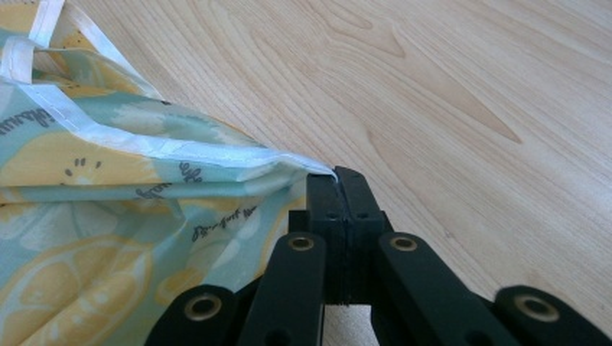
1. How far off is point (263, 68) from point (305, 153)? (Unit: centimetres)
About 5.1 cm
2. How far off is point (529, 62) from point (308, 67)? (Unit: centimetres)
About 12.2 cm
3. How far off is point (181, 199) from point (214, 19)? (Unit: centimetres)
About 11.4 cm
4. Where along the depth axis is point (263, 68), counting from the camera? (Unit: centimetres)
About 15.8 cm
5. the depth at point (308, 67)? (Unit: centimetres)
About 16.0 cm
